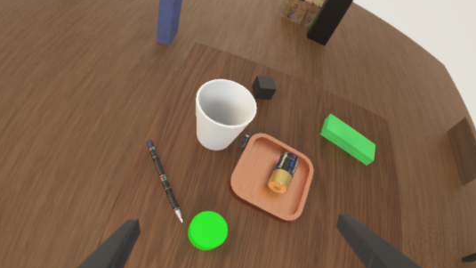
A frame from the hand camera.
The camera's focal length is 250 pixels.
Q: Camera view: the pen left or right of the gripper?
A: left
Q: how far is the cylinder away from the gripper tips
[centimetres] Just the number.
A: 20.8
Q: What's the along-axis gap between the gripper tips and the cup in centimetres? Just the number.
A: 31.5
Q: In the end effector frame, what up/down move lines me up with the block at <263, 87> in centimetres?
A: up: 5.7
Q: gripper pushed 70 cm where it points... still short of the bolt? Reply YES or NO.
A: NO
